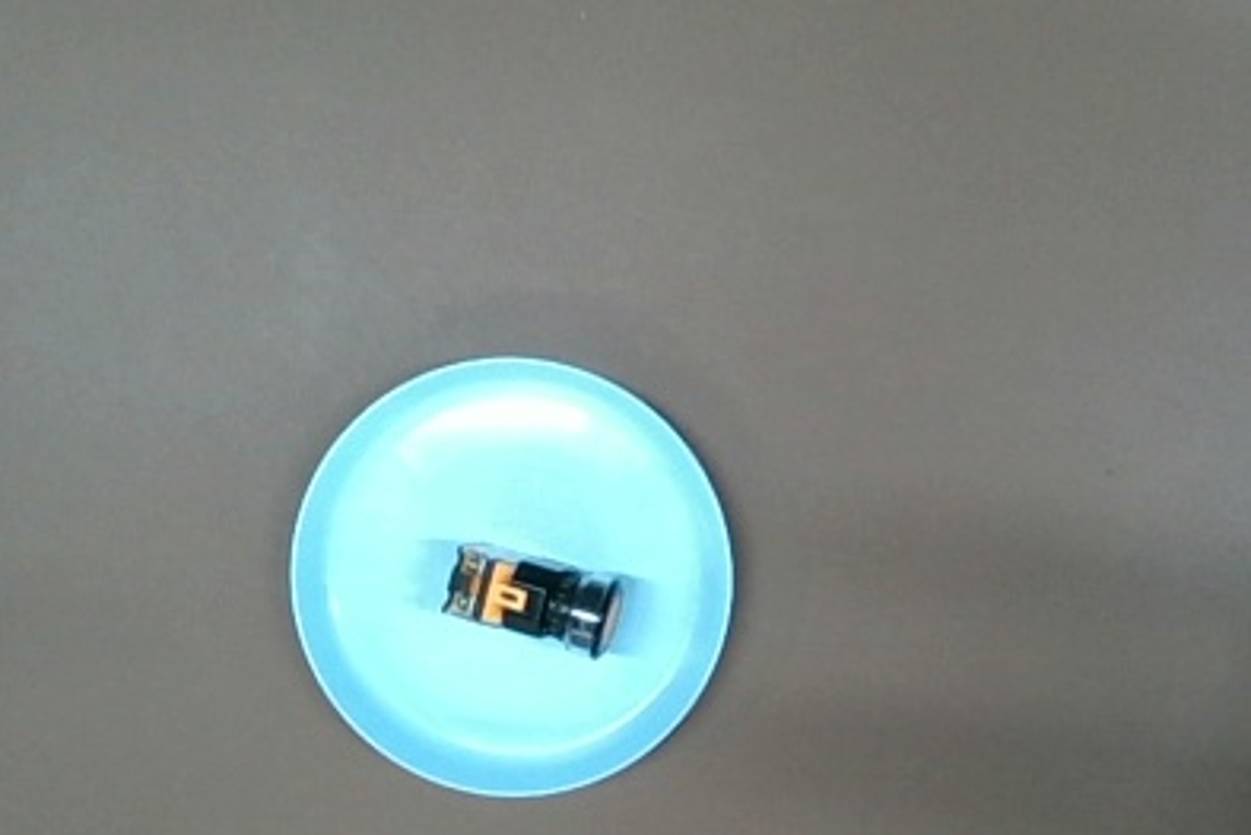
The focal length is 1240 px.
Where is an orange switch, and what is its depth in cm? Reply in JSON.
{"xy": [535, 601], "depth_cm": 49.9}
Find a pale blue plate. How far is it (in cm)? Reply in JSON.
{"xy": [385, 668], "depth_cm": 53.7}
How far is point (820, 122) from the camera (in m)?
0.518
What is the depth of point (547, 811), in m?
0.546
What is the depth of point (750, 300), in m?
0.525
